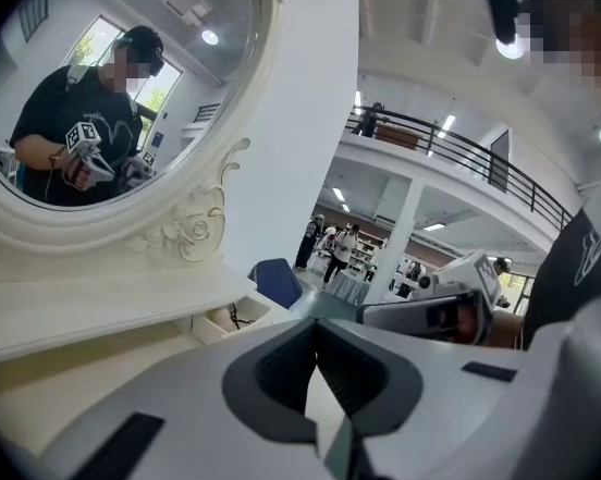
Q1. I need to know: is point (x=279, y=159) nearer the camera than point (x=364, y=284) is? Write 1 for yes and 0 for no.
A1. 1

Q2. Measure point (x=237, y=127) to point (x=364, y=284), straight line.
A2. Approximately 292.7 centimetres.

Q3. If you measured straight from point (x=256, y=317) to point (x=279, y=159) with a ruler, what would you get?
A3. Approximately 50.6 centimetres.

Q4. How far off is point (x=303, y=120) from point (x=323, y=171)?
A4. Approximately 41.4 centimetres.

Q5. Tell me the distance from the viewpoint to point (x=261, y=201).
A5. Approximately 56.3 centimetres.

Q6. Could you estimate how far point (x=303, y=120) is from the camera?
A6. Approximately 56.5 centimetres.

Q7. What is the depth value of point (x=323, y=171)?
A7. Approximately 95.3 centimetres.

